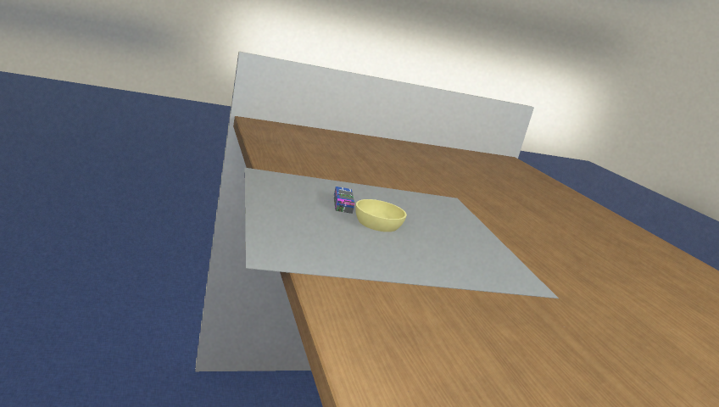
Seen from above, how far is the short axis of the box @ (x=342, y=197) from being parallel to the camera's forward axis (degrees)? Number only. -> 85
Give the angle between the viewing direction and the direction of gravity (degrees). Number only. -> 71
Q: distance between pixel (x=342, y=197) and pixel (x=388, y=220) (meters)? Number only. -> 0.10
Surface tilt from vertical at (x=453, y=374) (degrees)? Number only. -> 90
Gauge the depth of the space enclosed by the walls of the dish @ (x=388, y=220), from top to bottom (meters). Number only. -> 0.02
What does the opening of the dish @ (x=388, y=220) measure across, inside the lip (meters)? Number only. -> 0.08
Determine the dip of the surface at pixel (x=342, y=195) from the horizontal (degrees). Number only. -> 0
